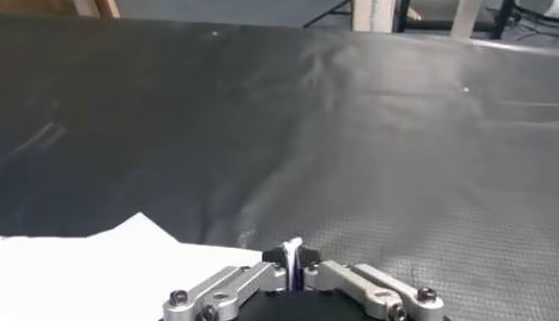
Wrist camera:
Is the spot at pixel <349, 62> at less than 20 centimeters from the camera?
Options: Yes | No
No
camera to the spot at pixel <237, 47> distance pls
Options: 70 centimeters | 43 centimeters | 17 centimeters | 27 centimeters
43 centimeters
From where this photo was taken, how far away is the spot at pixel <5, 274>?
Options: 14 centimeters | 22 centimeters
22 centimeters
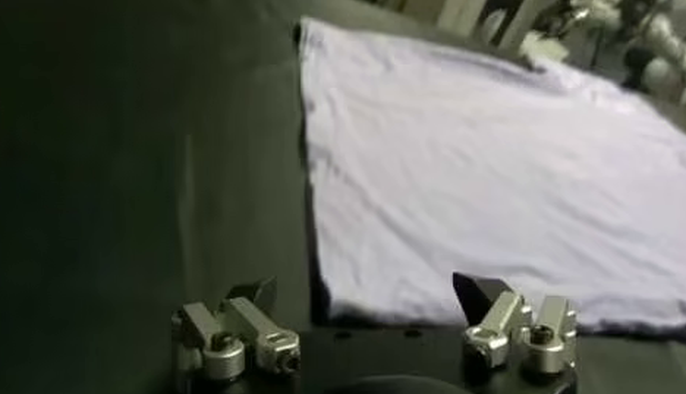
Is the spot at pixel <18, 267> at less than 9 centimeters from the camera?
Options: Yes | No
No
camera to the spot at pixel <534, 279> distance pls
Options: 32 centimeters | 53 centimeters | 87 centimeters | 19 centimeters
32 centimeters
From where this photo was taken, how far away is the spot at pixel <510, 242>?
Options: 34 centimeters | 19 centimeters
34 centimeters
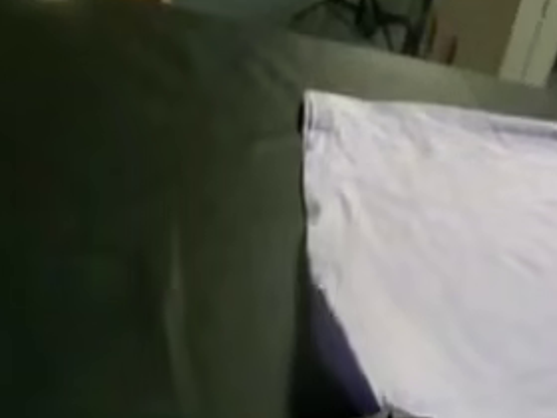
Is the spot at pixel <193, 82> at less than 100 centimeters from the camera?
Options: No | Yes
Yes
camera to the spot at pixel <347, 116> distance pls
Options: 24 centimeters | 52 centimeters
52 centimeters
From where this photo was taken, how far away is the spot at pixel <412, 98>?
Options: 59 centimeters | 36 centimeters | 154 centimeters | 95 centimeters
59 centimeters
